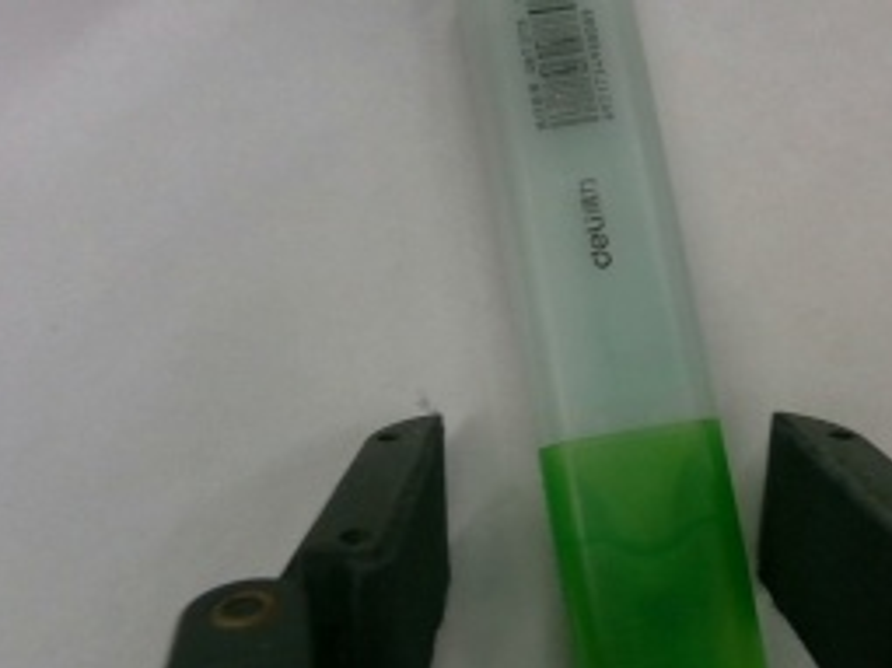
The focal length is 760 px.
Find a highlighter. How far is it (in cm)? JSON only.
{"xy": [641, 501], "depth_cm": 9.6}
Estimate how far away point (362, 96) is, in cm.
11.9
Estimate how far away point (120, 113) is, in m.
0.118
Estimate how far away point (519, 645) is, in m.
0.107
